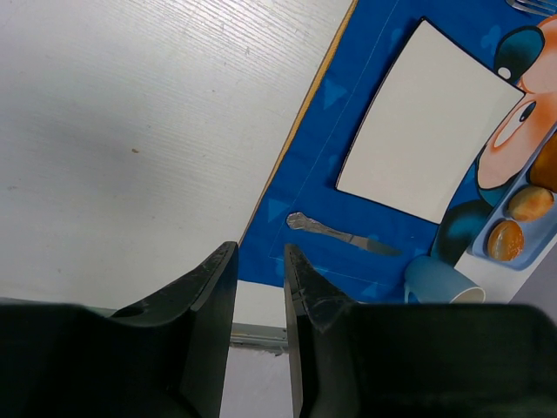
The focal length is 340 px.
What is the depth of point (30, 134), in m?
0.314
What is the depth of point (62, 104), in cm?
31.2
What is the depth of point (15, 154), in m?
0.318
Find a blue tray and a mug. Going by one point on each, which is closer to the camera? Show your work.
Blue tray: pixel (540, 231), depth ~ 67.2 cm
Mug: pixel (433, 282), depth ~ 53.2 cm
Compare the depths: 53.2 < 67.2
Answer: mug
